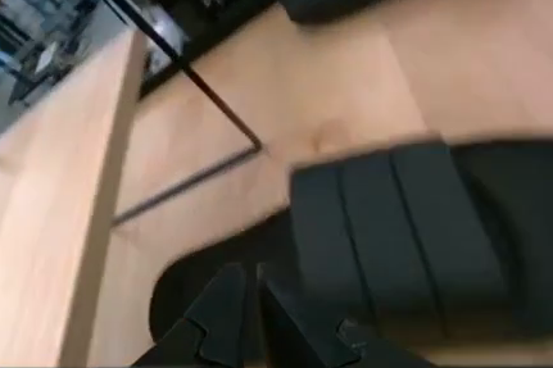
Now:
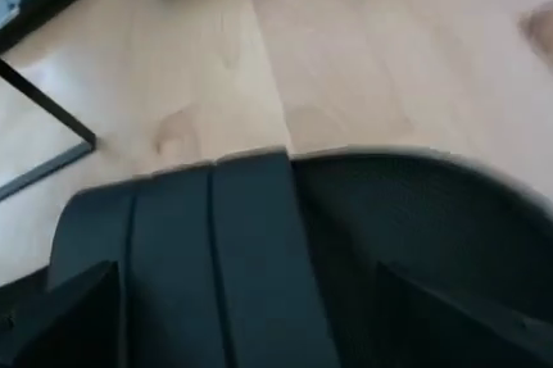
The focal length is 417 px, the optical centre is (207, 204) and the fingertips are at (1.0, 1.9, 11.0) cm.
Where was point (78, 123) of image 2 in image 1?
[248, 129]
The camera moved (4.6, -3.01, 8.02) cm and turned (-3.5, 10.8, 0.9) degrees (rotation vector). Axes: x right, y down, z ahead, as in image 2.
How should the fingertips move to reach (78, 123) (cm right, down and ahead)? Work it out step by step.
In image 1: (248, 129)
Lens distortion: small
Without the rotation = (248, 129) rotated by (3.5, -10.8, -0.9) degrees = (168, 102)
Disparity in x = 168 − 78 = 90 px
Pixels from centre = 168 − 207 = -39 px
Depth = (focal length × move right − pixels from centre × move ahead) / disparity = (417 × 4.6 − (-39) × 8.02) / 90 = (1918.2 − (-312.78)) / 90 = 2230.98 / 90 = 24.8 cm
Right of the camera = (x − centre x) × depth / focal length = (78 − 207) × 24.8 / 417 = -7.7 cm
Down from the camera = (y − centre y) × depth / focal length = (123 − 204) × 24.8 / 417 = -4.8 cm
From the fingertips = (right, down, depth) − fingertips = (-7.7, -4.8, 24.8) − (1.0, 1.9, 11.0) = (-8.7, -6.7, 13.8) cm
If I closed now, would that point be between the fingertips? no
